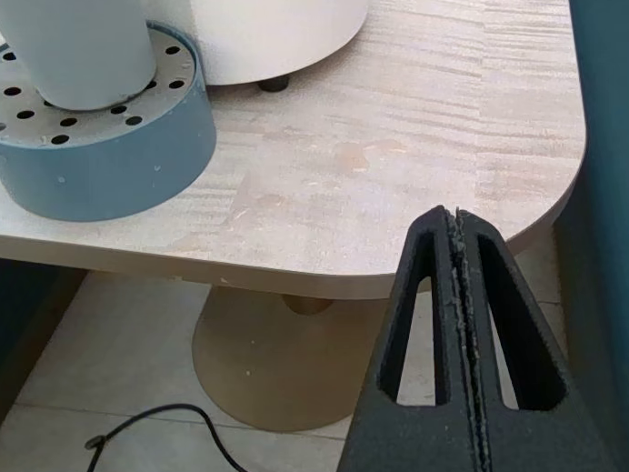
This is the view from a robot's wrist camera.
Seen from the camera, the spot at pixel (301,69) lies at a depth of 38.0cm.
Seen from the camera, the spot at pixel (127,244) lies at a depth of 31.0cm.
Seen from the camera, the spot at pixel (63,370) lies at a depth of 111.7cm.
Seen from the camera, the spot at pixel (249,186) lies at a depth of 33.3cm.
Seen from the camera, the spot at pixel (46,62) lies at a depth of 29.3cm.
